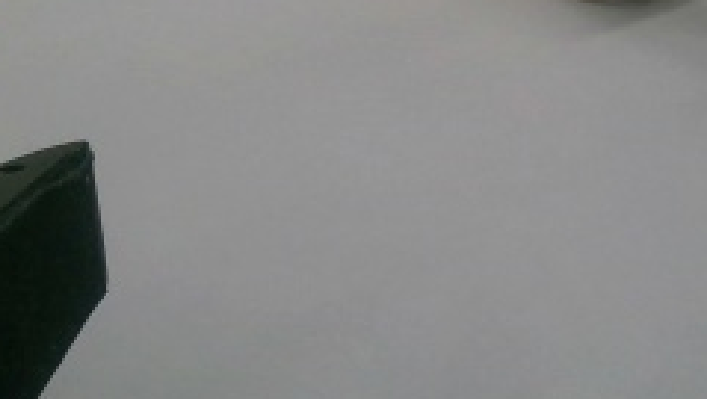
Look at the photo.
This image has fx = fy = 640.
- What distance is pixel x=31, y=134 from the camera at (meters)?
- About 0.250 m.
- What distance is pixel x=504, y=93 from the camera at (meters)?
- About 0.300 m.
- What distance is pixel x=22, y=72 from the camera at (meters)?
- About 0.284 m.
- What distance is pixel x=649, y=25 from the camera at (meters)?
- About 0.372 m.
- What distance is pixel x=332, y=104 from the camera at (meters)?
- About 0.282 m.
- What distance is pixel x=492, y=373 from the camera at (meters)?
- About 0.181 m.
